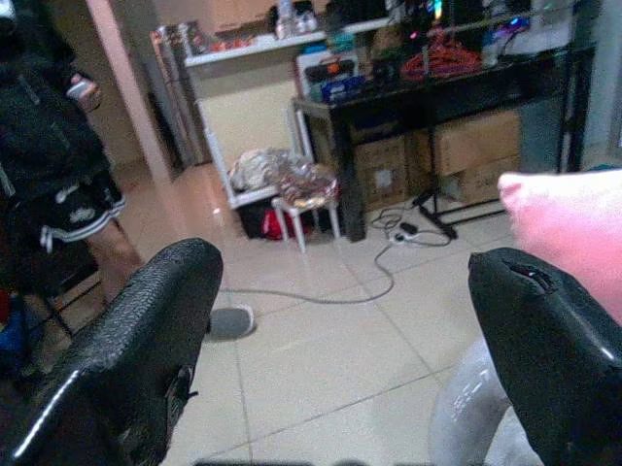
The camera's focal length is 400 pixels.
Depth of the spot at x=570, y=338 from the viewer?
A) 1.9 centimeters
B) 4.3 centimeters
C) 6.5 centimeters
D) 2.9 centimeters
C
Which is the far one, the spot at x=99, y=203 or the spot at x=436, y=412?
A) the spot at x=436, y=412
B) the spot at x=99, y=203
B
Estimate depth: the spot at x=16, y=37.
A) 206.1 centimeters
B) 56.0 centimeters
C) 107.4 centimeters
C
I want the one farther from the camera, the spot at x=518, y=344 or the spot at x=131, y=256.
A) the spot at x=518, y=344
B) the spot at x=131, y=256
B
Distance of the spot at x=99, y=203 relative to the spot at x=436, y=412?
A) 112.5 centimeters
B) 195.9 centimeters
A
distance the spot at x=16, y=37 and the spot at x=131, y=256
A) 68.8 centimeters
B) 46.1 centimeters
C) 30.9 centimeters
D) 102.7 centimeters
A
